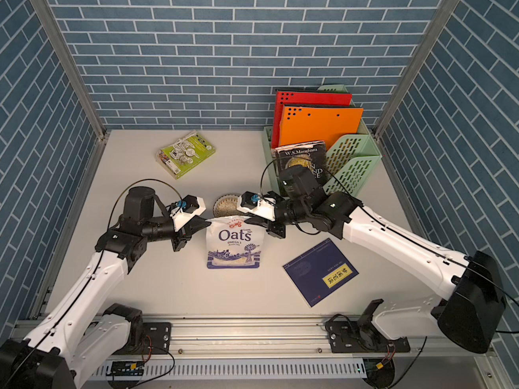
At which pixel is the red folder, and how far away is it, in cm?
(283, 98), 93.5 cm
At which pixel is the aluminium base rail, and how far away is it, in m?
(196, 339), 0.764 m
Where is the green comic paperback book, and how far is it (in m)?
(178, 157), 1.107 m
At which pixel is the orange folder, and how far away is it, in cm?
(298, 124), 90.4 cm
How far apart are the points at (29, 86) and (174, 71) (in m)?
0.443
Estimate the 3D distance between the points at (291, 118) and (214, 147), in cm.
38.3
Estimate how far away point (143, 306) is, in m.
0.786
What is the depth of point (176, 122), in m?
1.239
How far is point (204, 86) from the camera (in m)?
1.099
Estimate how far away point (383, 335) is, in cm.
63.4
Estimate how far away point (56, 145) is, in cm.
95.7
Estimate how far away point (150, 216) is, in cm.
64.6
